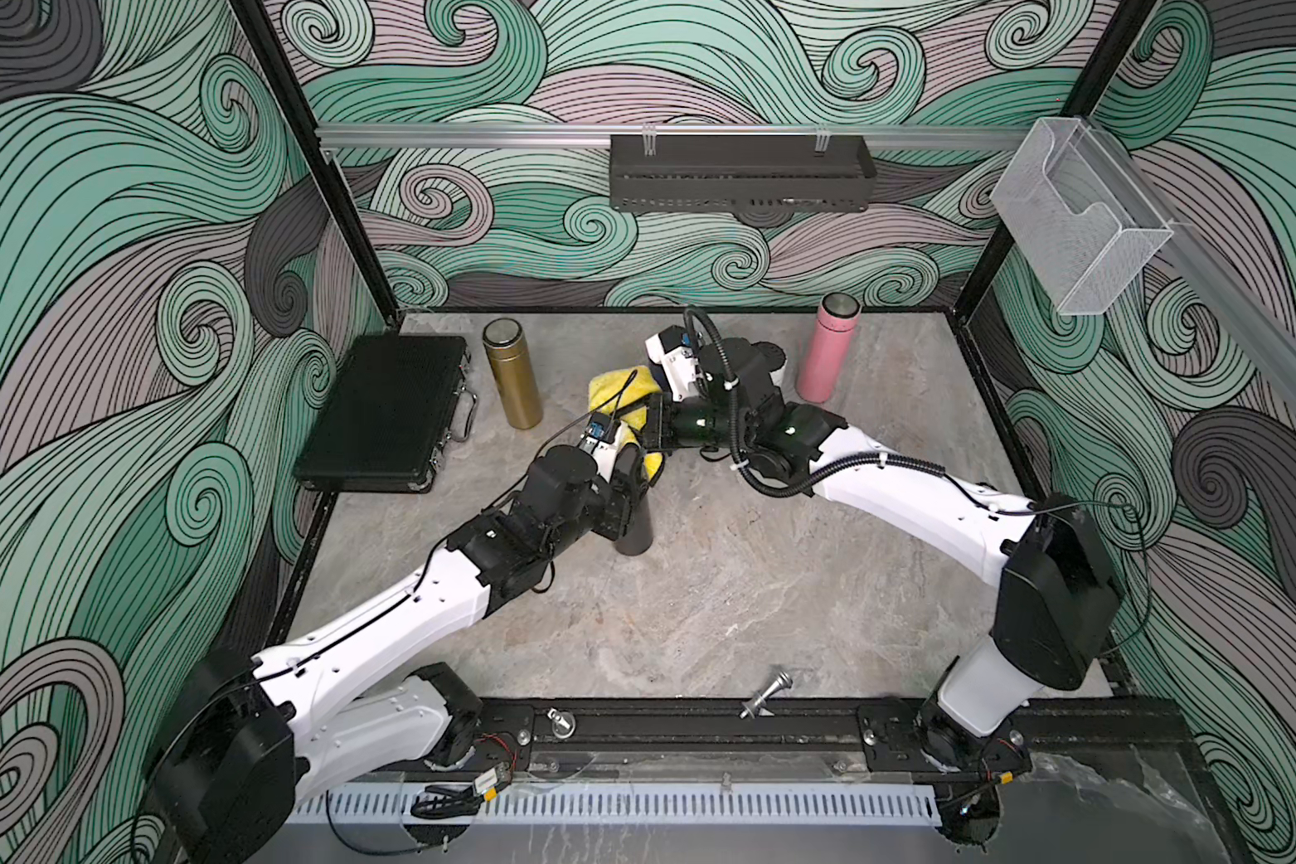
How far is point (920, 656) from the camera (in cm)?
81.8
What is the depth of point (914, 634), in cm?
83.3
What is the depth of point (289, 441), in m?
0.946
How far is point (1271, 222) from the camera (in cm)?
65.9
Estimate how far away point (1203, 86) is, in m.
0.742
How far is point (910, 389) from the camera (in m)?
1.111
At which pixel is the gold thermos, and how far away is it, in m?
(504, 342), 0.898 m
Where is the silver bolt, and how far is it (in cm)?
(783, 681), 77.2 cm
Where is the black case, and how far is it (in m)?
(389, 417), 1.002 m
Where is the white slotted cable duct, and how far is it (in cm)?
(378, 805), 71.1 cm
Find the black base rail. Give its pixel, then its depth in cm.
(521, 739), 74.2 cm
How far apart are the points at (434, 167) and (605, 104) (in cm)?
31.5
